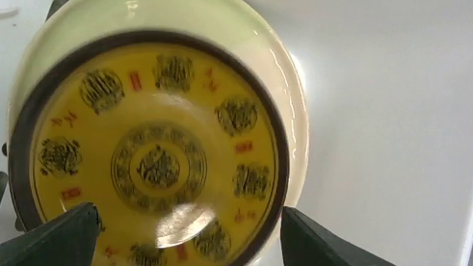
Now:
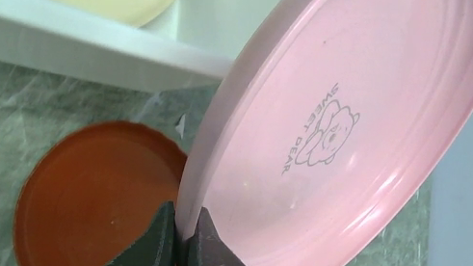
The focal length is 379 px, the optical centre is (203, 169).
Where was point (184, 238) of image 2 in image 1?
on the gripper
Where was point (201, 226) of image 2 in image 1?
on the gripper
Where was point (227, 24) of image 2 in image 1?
out of view
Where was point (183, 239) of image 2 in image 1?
on the gripper
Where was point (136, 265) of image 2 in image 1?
on the gripper
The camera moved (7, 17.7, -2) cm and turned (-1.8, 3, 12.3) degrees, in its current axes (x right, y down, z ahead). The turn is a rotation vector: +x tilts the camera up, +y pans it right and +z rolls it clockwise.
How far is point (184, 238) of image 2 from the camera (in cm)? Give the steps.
Match in image 1: it moves with the camera, so can't triangulate
Estimated depth: about 11.1 cm
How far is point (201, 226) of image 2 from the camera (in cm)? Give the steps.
Match in image 1: it moves with the camera, so can't triangulate
Estimated depth: about 11.6 cm
